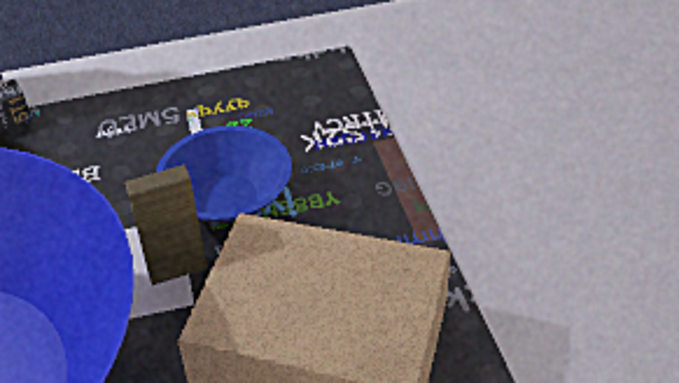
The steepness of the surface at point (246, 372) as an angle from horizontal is 90°.
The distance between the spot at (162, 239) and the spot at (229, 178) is 9 cm.
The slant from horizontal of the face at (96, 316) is 54°.
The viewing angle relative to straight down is 46°.
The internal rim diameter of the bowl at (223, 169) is 8 cm.
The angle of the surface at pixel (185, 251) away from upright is 0°.
